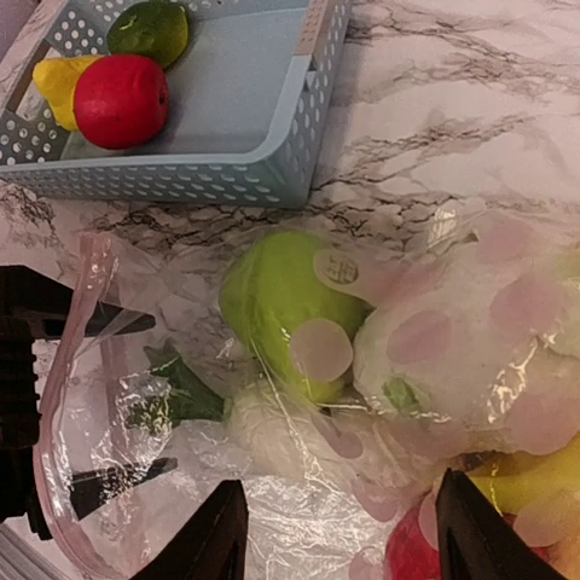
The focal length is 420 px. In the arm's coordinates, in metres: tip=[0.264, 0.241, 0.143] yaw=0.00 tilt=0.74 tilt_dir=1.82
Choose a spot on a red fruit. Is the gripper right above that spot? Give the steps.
Red fruit: at (120, 97)
Where the gripper would land: (374, 455)
Offset right in the image ≈ -0.169 m
Offset up in the image ≈ 0.216 m
Image right, in the arm's axes = (cos(yaw), sin(yaw)) = (cos(0.00), sin(0.00)) = (1.000, 0.000)
Image up, in the arm's axes = (-sin(yaw), cos(yaw)) = (0.000, 1.000)
Move = offset right × image right + offset up × image up = -0.169 × (1.000, 0.000) + 0.216 × (0.000, 1.000) = (-0.169, 0.216) m
Target = tip + move = (0.264, 0.241) + (-0.169, 0.216) = (0.095, 0.457) m
Length of the move = √((-0.169)² + 0.216²) = 0.274 m
Lined up (within 0.02 m)? 0.274 ≥ 0.02, so no
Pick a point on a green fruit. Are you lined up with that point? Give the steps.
Green fruit: at (152, 29)
Where the gripper would land: (374, 455)
Offset right in the image ≈ -0.173 m
Offset up in the image ≈ 0.304 m
Image right, in the arm's axes = (cos(yaw), sin(yaw)) = (cos(0.00), sin(0.00)) = (1.000, 0.000)
Image up, in the arm's axes = (-sin(yaw), cos(yaw)) = (0.000, 1.000)
Move = offset right × image right + offset up × image up = -0.173 × (1.000, 0.000) + 0.304 × (0.000, 1.000) = (-0.173, 0.304) m
Target = tip + move = (0.264, 0.241) + (-0.173, 0.304) = (0.091, 0.545) m
Length of the move = √((-0.173)² + 0.304²) = 0.350 m
Lined up (within 0.02 m)? 0.350 ≥ 0.02, so no
